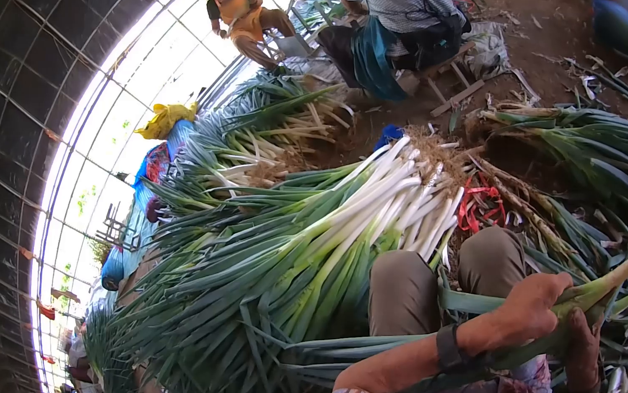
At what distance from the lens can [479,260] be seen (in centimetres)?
33.9

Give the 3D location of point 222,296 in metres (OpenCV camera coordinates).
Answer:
(-0.259, 0.277, 0.653)

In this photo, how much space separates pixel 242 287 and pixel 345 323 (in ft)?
0.93

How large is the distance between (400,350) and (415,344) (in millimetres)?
23

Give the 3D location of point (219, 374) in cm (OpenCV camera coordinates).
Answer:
(-30.7, 55.4, 63.1)

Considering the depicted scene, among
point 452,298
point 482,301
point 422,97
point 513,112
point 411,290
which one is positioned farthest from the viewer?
point 422,97

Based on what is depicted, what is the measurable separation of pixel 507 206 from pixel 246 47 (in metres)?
1.93

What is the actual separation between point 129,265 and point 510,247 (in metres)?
3.52

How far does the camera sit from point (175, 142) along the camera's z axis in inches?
83.00

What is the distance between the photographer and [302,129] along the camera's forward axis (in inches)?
52.98

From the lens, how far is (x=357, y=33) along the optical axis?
87.8 centimetres

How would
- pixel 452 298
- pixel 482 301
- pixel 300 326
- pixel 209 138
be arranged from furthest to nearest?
pixel 209 138 → pixel 300 326 → pixel 452 298 → pixel 482 301

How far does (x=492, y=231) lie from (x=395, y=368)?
0.26 meters

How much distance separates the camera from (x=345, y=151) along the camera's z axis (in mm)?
1222

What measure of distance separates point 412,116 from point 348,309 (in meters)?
0.90

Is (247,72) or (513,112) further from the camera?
(247,72)

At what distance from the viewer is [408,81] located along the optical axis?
1.19 metres

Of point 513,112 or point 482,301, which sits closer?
point 482,301

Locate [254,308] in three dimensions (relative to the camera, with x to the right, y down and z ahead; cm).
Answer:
(-17.2, 31.5, 66.7)

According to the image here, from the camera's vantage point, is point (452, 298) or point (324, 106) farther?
point (324, 106)

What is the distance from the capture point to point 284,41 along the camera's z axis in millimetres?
1664

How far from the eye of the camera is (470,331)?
214 mm

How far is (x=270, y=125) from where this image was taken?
1.42m
